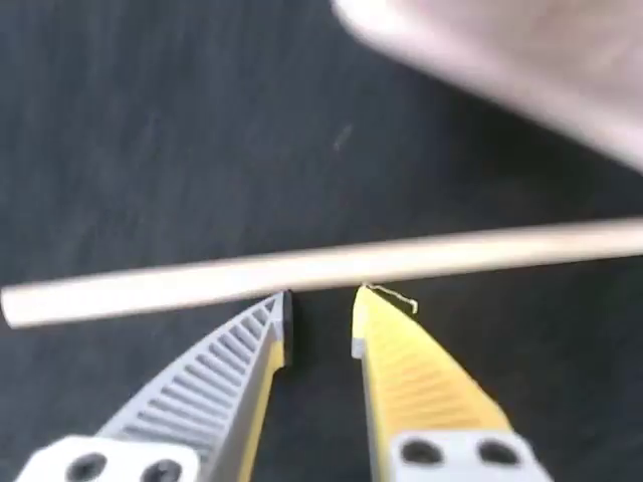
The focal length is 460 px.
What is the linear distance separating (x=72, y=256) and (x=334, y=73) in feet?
0.269

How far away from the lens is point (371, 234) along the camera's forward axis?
12.6cm

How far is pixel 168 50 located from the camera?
0.113 metres

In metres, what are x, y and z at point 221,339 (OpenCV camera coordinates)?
(-0.021, 0.024, 0.106)

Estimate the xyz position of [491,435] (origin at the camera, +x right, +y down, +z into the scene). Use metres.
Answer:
(0.031, 0.034, 0.078)

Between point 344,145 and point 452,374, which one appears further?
point 344,145

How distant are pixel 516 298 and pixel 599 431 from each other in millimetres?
54

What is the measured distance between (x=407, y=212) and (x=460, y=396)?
0.052m

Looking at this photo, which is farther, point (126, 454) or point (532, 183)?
point (532, 183)

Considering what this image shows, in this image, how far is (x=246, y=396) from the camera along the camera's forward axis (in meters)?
0.094

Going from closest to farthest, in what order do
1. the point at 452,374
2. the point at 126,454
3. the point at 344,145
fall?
the point at 126,454 → the point at 452,374 → the point at 344,145

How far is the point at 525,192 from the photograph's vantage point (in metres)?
0.129

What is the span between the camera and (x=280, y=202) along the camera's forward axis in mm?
122

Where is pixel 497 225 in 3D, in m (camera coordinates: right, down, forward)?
(0.053, -0.003, 0.129)

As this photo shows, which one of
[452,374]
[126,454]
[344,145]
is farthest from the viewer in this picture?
[344,145]

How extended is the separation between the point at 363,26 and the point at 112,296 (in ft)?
0.313

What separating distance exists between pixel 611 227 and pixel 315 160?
89 mm

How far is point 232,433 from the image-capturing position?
0.277 feet

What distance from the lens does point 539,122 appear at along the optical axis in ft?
0.413

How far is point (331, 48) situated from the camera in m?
0.117

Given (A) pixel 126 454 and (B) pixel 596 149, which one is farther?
(B) pixel 596 149

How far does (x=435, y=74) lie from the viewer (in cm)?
12.1
